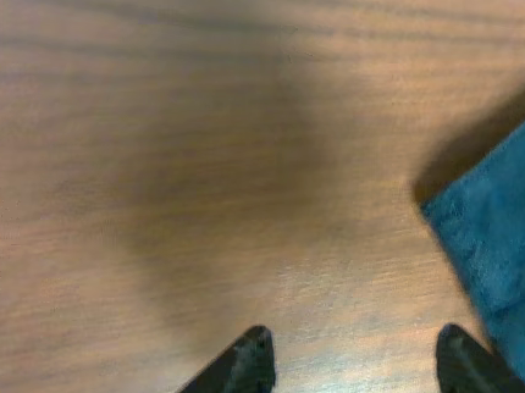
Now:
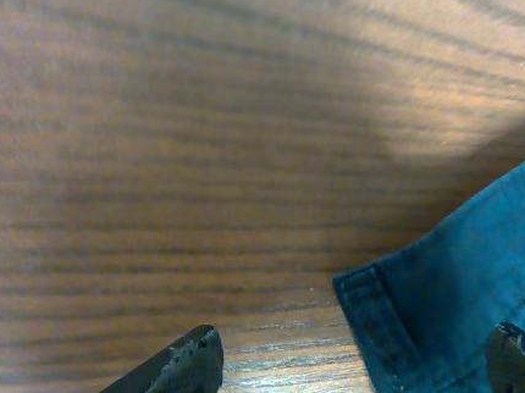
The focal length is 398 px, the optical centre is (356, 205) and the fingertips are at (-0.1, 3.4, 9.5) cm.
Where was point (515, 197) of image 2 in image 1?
out of view
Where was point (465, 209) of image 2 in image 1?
[508, 145]
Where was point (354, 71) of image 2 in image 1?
[410, 58]
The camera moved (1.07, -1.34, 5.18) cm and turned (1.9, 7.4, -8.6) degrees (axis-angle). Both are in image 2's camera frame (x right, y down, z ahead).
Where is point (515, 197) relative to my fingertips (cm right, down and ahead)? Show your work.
Same point in image 1: out of view, so can't triangulate
Depth ≈ 14.8 cm
Right of the camera = (x − centre x) × depth ÷ focal length = (515 − 356) × 14.8 ÷ 398 = 5.9 cm
Down from the camera = (y − centre y) × depth ÷ focal length = (197 − 205) × 14.8 ÷ 398 = -0.3 cm
From the fingertips = (right, down, depth) − fingertips = (5.9, -0.3, 14.8) − (-0.1, 3.4, 9.5) = (6.0, -3.7, 5.3) cm
Between the fingers? no
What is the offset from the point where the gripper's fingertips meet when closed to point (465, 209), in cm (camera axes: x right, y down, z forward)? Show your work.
Same point in image 1: (508, 145)
Lens distortion: small
Without the rotation = (508, 145) rotated by (-1.9, -7.4, 8.6) degrees = (457, 179)
Disparity in y = 179 − 209 = -30 px
Pixels from centre = 179 − 205 = -26 px
Depth = (focal length × move down − pixels from centre × move ahead) ÷ disparity = (398 × (-1.34) − (-26) × 5.18) ÷ (-30) = (-533.32 − (-134.68)) ÷ (-30) = -398.64 ÷ (-30) = 13.3 cm
Right of the camera = (x − centre x) × depth ÷ focal length = (465 − 356) × 13.3 ÷ 398 = 3.6 cm
Down from the camera = (y − centre y) × depth ÷ focal length = (209 − 205) × 13.3 ÷ 398 = 0.1 cm
From the fingertips = (right, down, depth) − fingertips = (3.6, 0.1, 13.3) − (-0.1, 3.4, 9.5) = (3.7, -3.3, 3.8) cm
Between the fingers? no
